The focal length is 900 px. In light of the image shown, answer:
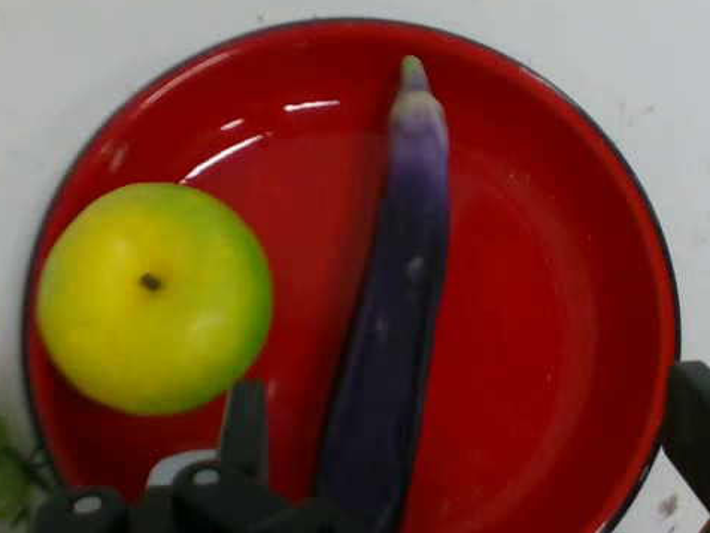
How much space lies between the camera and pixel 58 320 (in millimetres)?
297

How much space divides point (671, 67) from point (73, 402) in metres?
0.292

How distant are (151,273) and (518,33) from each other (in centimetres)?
21.2

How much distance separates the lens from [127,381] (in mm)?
294

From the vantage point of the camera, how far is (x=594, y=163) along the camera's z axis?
0.359m

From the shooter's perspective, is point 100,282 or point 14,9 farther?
point 14,9

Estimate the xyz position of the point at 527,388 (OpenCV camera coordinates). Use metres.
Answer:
(0.067, 0.048, 0.354)

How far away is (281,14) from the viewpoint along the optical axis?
41.5 centimetres

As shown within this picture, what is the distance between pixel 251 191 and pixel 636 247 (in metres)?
0.155

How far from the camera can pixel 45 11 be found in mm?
410

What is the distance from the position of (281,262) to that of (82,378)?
10.3cm

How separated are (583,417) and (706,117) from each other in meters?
0.150

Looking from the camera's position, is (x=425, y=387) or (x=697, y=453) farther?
(x=425, y=387)

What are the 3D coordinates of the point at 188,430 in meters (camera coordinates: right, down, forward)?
(-0.064, 0.063, 0.344)

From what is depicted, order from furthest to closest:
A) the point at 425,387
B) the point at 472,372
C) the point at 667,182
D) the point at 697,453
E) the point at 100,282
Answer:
the point at 667,182, the point at 472,372, the point at 425,387, the point at 100,282, the point at 697,453

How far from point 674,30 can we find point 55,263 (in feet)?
0.951

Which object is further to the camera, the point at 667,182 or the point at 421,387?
the point at 667,182

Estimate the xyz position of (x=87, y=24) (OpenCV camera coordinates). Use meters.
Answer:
(-0.121, -0.109, 0.409)

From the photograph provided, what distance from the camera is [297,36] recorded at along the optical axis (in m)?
0.373

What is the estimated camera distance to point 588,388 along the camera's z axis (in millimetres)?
349

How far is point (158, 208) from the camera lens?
0.306 metres

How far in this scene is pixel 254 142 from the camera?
0.387 metres

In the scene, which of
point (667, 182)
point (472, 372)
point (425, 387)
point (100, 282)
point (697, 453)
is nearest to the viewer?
point (697, 453)
